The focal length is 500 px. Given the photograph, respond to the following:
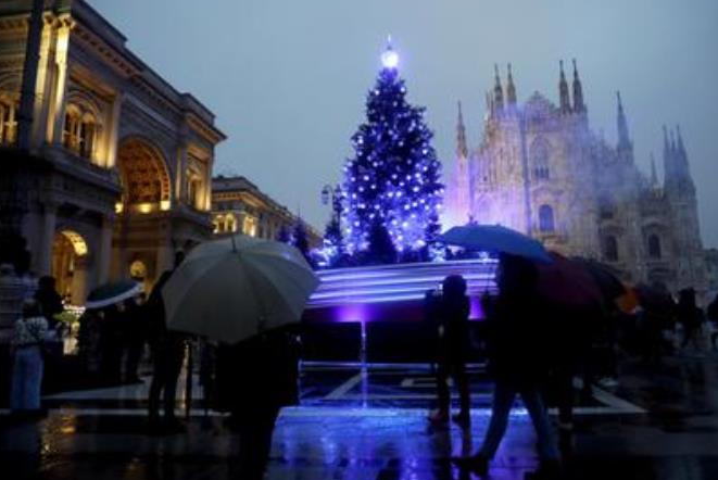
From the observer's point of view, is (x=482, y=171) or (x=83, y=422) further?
(x=482, y=171)

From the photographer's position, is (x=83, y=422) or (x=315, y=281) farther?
(x=83, y=422)

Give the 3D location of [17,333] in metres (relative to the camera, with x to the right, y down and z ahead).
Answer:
(-4.51, 1.25, 6.72)

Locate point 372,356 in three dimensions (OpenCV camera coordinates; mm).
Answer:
(359, 3162, 13517)

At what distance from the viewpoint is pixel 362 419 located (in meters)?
6.18

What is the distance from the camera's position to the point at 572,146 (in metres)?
56.4

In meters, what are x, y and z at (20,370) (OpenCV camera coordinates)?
(-4.49, 1.74, 6.72)

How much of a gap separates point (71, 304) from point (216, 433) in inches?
1115

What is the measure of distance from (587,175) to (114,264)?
157 ft

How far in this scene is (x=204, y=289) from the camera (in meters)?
3.36

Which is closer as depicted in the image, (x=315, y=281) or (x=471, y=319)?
(x=315, y=281)

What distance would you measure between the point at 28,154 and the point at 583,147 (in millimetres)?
56852

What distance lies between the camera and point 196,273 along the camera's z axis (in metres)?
3.45

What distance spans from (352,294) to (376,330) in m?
1.20

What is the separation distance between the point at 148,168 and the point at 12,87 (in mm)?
10917

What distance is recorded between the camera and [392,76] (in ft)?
74.1

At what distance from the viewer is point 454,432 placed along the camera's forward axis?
214 inches

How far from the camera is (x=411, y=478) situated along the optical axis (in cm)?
385

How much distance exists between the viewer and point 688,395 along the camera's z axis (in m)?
7.37

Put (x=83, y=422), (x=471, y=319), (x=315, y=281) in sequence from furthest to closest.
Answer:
(x=471, y=319)
(x=83, y=422)
(x=315, y=281)

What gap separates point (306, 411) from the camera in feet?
22.6

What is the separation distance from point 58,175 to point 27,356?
23912 mm

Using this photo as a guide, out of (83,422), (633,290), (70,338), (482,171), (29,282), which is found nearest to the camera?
(83,422)
